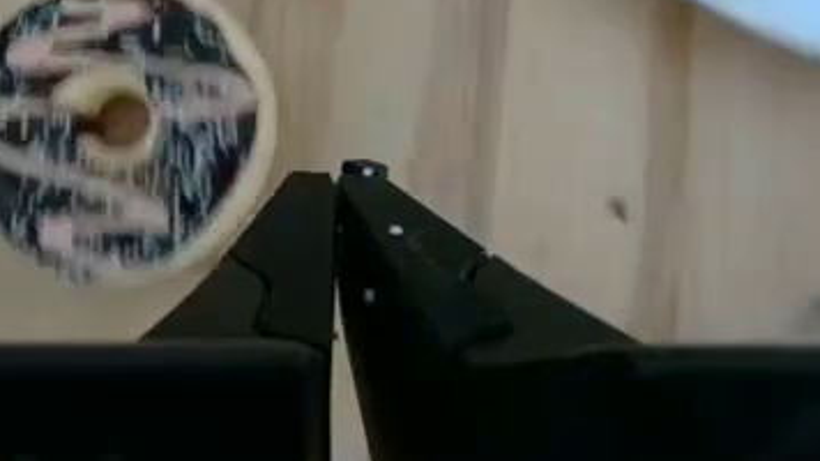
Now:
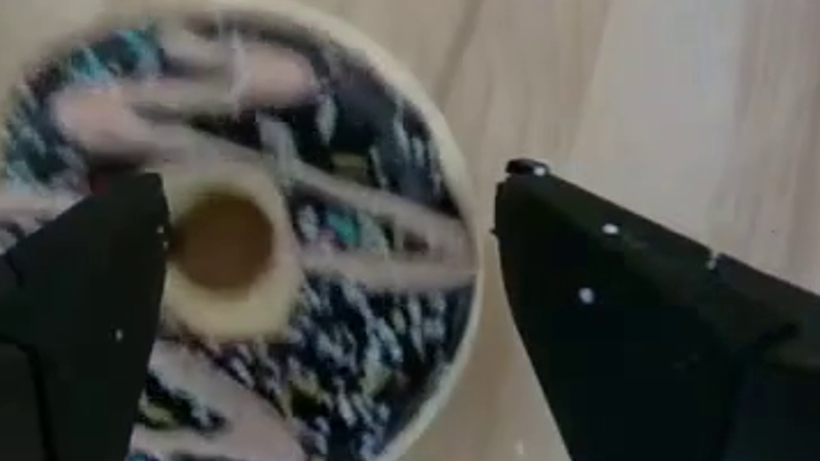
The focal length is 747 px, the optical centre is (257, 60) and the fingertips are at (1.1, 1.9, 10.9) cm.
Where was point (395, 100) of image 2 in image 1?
[195, 13]
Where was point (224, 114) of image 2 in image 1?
[100, 38]
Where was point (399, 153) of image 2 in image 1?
[199, 41]
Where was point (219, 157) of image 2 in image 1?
[103, 63]
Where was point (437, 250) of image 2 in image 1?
[227, 92]
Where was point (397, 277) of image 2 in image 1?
[206, 112]
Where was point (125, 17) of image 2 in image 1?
out of view
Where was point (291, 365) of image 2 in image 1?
[155, 173]
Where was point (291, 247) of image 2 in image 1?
[148, 107]
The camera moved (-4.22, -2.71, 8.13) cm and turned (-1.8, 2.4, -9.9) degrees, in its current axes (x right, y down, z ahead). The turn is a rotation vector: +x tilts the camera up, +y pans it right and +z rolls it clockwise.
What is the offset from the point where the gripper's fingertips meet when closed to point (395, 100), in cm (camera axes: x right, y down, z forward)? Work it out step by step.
Same point in image 1: (195, 13)
Lens distortion: small
Corrected for the turn = (195, 13) rotated by (1.8, -2.4, 9.9) degrees = (174, -23)
Disparity in x = 174 - 395 = -221 px
Pixels from centre = 174 - 257 = -83 px
Depth = (focal length · move right - pixels from centre · move ahead) / disparity = (747 · (-4.22) - (-83) · 8.13) / (-221) = (-3152.34 - (-674.79)) / (-221) = -2477.55 / (-221) = 11.2 cm
Right of the camera = (x - centre x) · depth / focal length = (395 - 257) · 11.2 / 747 = 2.1 cm
Down from the camera = (y - centre y) · depth / focal length = (100 - 60) · 11.2 / 747 = 0.6 cm
Offset = (right, down, depth) - fingertips = (2.1, 0.6, 11.2) - (1.1, 1.9, 10.9) = (1.0, -1.3, 0.3) cm
Between the fingers? maybe
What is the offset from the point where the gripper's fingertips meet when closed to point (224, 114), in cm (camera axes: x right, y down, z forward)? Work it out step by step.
Same point in image 1: (100, 38)
Lens distortion: small
Corrected for the turn = (100, 38) rotated by (1.8, -2.4, 9.9) degrees = (75, -15)
Disparity in x = 75 - 224 = -149 px
Pixels from centre = 75 - 257 = -182 px
Depth = (focal length · move right - pixels from centre · move ahead) / disparity = (747 · (-4.22) - (-182) · 8.13) / (-149) = (-3152.34 - (-1479.66)) / (-149) = -1672.68 / (-149) = 11.2 cm
Right of the camera = (x - centre x) · depth / focal length = (224 - 257) · 11.2 / 747 = -0.5 cm
Down from the camera = (y - centre y) · depth / focal length = (114 - 60) · 11.2 / 747 = 0.8 cm
Offset = (right, down, depth) - fingertips = (-0.5, 0.8, 11.2) - (1.1, 1.9, 10.9) = (-1.6, -1.1, 0.3) cm
Between the fingers? maybe
